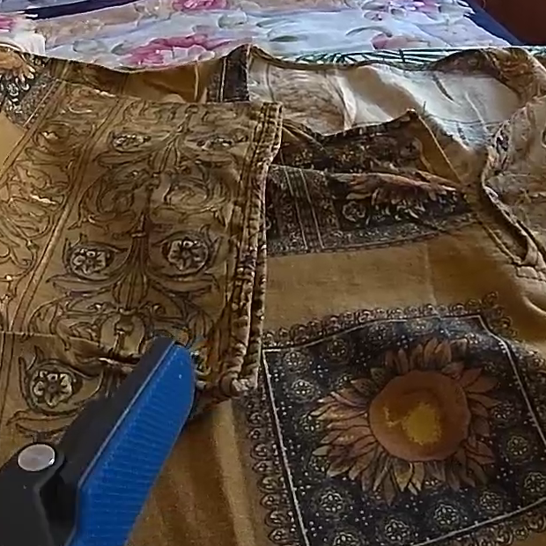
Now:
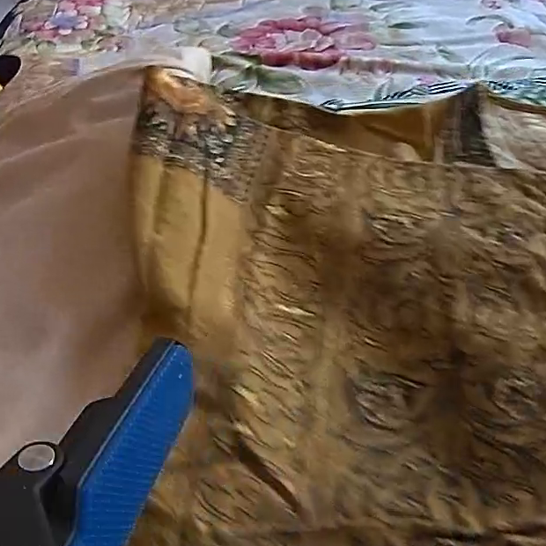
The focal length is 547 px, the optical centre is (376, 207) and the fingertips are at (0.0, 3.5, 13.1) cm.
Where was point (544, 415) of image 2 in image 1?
[207, 269]
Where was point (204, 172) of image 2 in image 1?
[0, 106]
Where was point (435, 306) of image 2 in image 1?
[143, 193]
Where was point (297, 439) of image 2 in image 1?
[16, 276]
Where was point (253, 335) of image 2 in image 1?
[2, 205]
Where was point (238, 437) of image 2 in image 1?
out of view
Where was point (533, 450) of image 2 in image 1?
[192, 296]
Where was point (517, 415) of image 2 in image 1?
[183, 268]
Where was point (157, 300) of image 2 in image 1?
out of view
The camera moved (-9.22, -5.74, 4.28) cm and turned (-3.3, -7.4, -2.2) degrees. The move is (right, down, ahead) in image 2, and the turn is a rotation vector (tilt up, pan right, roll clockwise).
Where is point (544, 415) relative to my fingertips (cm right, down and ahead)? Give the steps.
Same point in image 1: (207, 269)
Lens distortion: too large to triangulate
Depth by eye ~ 16.2 cm
Right of the camera ~ 5.4 cm
Down from the camera ~ 6.7 cm
From the fingertips = (right, down, depth) - fingertips = (5.4, 6.7, 16.2) - (0.0, 3.5, 13.1) = (5.4, 3.2, 3.1) cm
Between the fingers? no
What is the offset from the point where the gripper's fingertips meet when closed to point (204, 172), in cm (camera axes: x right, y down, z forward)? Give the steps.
Same point in image 1: (0, 106)
Lens distortion: too large to triangulate
Depth by eye ~ 20.2 cm
Right of the camera ~ -6.6 cm
Down from the camera ~ -1.3 cm
From the fingertips = (right, down, depth) - fingertips = (-6.6, -1.3, 20.2) - (0.0, 3.5, 13.1) = (-6.6, -4.8, 7.1) cm
Between the fingers? no
